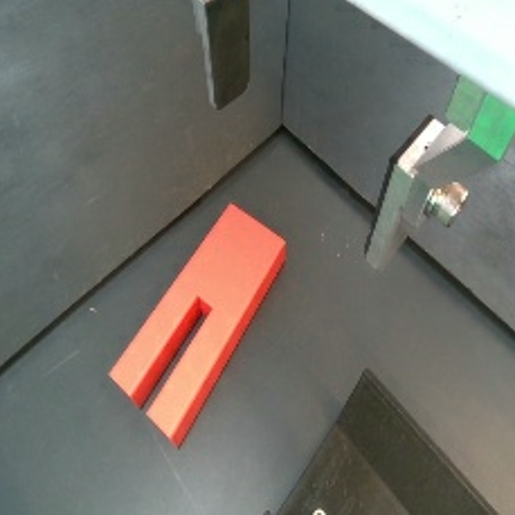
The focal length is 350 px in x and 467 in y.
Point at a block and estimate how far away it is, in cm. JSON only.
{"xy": [237, 261], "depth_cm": 30.6}
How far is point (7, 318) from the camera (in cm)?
28.0
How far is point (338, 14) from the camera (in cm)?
37.7
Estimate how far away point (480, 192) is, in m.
0.308
